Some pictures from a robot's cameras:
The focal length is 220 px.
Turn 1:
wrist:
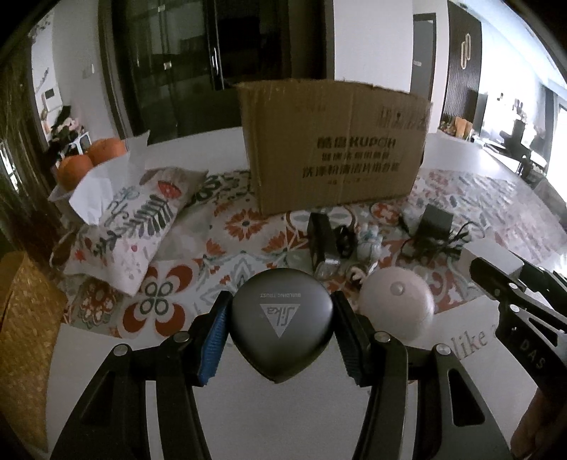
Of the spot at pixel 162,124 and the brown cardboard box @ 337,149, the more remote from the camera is the spot at pixel 162,124.
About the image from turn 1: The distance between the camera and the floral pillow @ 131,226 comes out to 0.192 m.
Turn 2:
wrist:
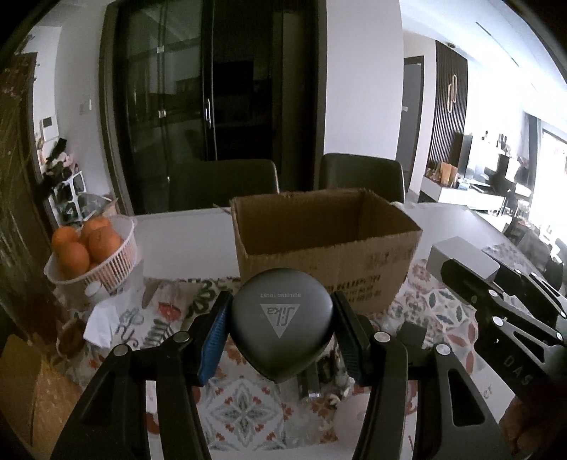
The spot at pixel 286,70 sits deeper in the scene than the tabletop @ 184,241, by 0.713 m.
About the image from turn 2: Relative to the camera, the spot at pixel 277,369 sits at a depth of 0.081 m.
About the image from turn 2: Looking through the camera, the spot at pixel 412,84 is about 2.060 m away.
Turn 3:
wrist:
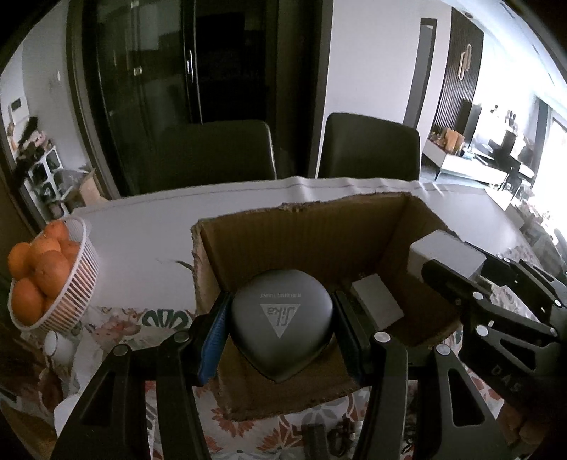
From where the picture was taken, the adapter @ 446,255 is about 0.114 m away.
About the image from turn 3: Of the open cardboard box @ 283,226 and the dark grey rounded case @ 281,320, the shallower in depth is the dark grey rounded case.
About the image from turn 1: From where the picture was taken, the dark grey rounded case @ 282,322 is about 0.092 m away.
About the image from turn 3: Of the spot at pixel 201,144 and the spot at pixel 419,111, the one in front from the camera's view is the spot at pixel 201,144.
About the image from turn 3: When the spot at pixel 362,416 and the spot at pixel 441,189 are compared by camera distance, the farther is the spot at pixel 441,189.
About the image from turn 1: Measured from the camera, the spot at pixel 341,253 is 0.212 m away.
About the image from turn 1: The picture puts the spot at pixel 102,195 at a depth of 0.183 m.
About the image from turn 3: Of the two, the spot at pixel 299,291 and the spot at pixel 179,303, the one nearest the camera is the spot at pixel 299,291.
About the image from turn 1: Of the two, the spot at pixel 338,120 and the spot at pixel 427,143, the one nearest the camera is the spot at pixel 338,120.
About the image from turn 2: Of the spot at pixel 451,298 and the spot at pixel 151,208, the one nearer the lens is the spot at pixel 451,298.
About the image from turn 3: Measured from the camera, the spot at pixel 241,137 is 0.470 m away.
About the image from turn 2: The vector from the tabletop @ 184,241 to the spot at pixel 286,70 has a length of 1.422 m.
